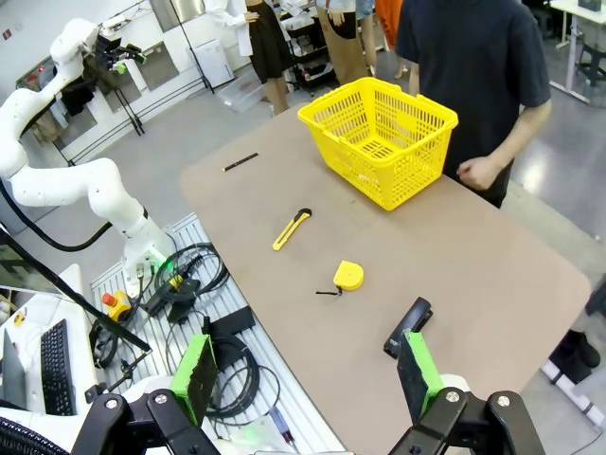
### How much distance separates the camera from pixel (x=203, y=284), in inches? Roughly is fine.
approximately 40 in

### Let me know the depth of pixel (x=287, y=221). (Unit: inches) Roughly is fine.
approximately 35 in

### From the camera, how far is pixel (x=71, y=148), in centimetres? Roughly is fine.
approximately 355 cm

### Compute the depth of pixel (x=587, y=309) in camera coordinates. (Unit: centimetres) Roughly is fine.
approximately 127 cm

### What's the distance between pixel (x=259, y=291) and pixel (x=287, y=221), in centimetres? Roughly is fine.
approximately 21 cm

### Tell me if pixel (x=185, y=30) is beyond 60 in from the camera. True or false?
true

